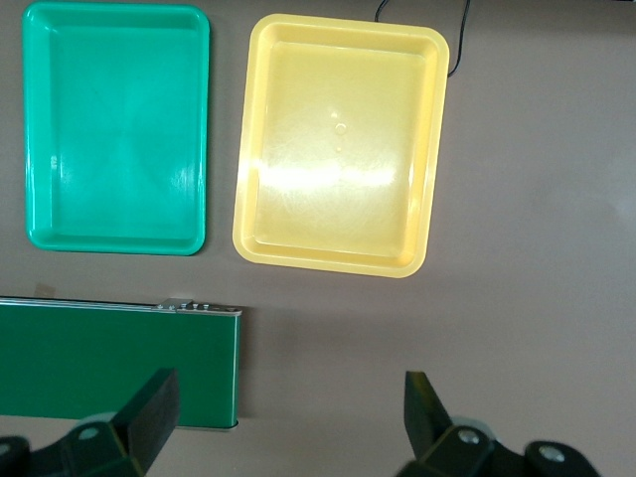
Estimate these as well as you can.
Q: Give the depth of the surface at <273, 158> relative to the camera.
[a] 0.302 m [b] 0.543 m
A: [b]
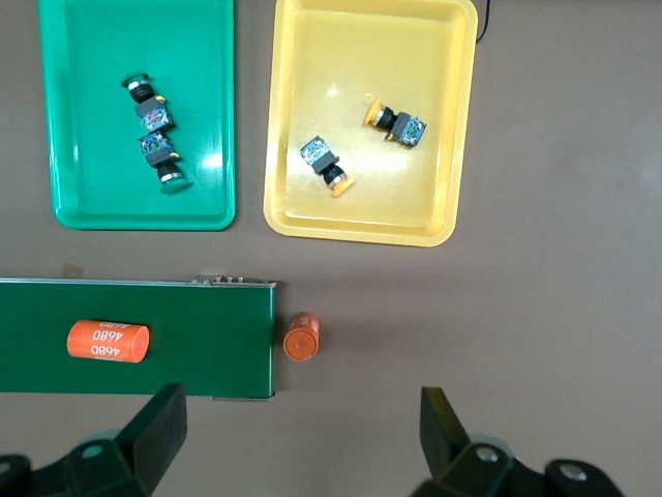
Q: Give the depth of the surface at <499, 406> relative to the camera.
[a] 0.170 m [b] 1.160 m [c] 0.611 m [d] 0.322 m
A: [c]
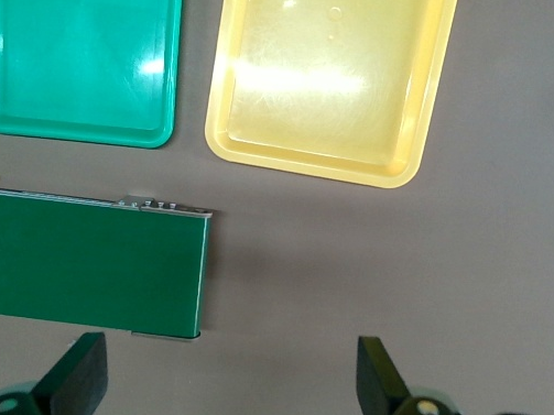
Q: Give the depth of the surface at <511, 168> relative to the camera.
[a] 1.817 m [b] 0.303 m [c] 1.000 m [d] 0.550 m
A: [d]
